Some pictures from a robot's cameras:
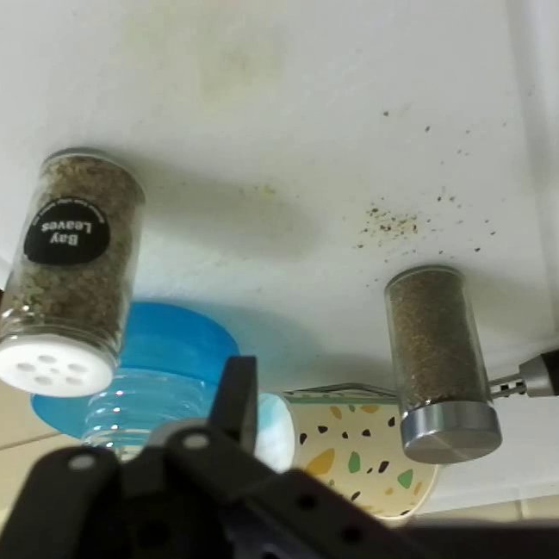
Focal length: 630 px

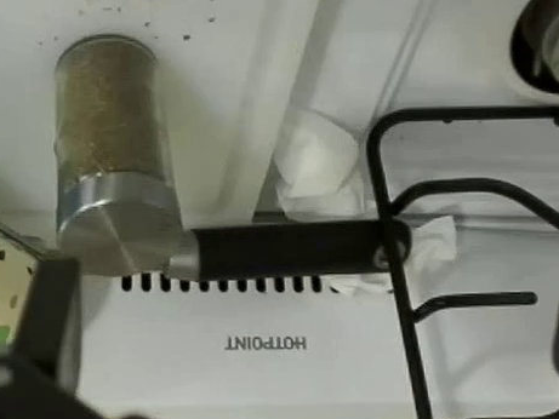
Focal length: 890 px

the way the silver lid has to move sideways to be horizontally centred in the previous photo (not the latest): left.
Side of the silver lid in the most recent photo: left.
